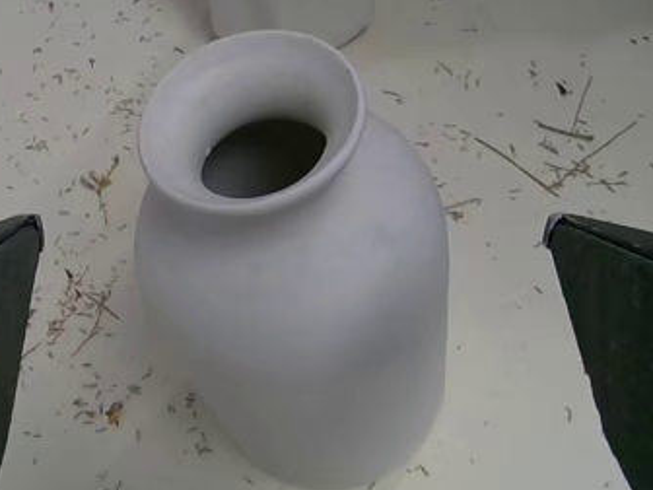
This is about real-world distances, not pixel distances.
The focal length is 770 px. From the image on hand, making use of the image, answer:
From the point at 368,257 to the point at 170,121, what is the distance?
0.05m

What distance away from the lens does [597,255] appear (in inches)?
3.77

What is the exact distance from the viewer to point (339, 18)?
31.7cm

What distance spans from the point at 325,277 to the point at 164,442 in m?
0.13

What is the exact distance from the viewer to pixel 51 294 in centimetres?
28.6

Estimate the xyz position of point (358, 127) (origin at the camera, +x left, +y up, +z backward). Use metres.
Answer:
(-0.006, 0.021, -0.141)

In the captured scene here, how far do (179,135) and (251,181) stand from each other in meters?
0.02

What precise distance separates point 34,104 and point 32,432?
0.16 meters

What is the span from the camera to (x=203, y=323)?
0.16m

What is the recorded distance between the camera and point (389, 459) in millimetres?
229

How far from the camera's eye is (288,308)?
0.496 ft

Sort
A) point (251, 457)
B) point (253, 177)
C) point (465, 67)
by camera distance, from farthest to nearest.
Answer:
point (465, 67)
point (251, 457)
point (253, 177)

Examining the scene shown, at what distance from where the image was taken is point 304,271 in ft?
0.49

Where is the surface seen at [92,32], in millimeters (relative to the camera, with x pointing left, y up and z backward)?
(115, 105, -362)

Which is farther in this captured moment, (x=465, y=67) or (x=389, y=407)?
(x=465, y=67)

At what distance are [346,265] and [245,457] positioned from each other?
0.12m

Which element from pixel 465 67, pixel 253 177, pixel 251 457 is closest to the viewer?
pixel 253 177

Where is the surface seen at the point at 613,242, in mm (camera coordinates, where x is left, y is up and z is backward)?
(-32, 0, -93)

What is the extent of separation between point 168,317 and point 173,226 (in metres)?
0.02

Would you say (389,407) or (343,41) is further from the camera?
(343,41)

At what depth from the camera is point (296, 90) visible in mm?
159

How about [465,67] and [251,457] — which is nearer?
[251,457]

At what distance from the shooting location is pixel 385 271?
0.514 feet
